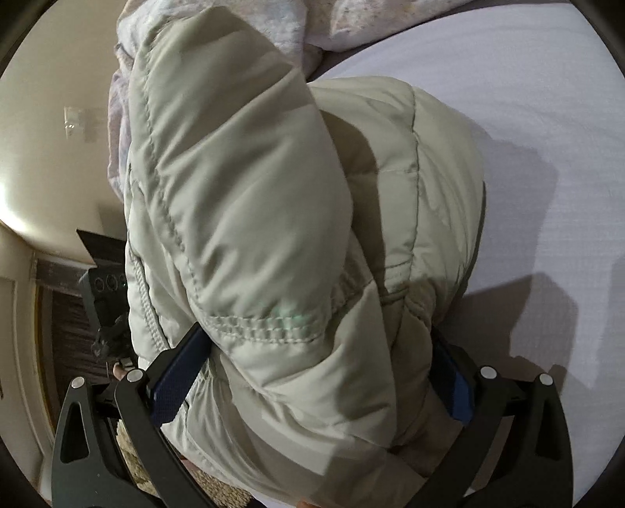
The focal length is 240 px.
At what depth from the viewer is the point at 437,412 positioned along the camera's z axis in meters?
0.081

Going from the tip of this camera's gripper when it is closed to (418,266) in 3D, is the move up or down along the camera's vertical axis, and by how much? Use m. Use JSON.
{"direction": "up", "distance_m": 0.031}

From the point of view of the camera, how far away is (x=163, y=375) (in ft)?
0.221

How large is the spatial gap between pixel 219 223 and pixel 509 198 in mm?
132

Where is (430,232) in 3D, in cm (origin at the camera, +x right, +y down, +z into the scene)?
(4.7, -0.8, 8.8)

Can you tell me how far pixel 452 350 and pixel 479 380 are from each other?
0.020 metres

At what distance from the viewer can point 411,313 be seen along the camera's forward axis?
3.36 inches

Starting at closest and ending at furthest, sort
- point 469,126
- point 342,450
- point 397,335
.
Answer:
point 342,450 < point 397,335 < point 469,126

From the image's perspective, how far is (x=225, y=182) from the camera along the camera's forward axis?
0.057 meters

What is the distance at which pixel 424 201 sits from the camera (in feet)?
0.293

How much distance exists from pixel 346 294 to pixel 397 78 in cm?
19.2

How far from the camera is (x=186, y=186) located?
0.192 feet

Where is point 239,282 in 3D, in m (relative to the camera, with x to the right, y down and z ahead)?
(-0.020, 0.008, 0.064)

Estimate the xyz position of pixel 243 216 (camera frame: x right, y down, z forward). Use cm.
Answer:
(-1.7, -0.9, 5.9)

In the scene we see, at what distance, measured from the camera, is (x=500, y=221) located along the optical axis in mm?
94

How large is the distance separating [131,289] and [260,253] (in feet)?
0.417

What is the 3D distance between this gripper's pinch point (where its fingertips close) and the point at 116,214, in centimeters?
127.1

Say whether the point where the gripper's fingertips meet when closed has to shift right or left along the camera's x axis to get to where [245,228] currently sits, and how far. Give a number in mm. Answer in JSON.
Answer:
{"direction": "left", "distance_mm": 18}

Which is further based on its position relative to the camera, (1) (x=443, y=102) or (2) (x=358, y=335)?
(1) (x=443, y=102)

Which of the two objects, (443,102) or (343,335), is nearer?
(343,335)

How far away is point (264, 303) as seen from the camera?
0.209 feet

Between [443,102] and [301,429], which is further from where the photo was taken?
[443,102]

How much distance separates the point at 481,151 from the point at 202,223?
0.144 metres

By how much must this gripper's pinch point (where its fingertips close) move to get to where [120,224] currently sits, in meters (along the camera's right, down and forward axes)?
(-0.973, -0.185, 0.812)

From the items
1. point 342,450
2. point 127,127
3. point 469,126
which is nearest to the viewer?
point 342,450

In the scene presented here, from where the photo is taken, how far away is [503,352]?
0.081 metres

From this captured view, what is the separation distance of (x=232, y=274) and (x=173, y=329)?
0.255ft
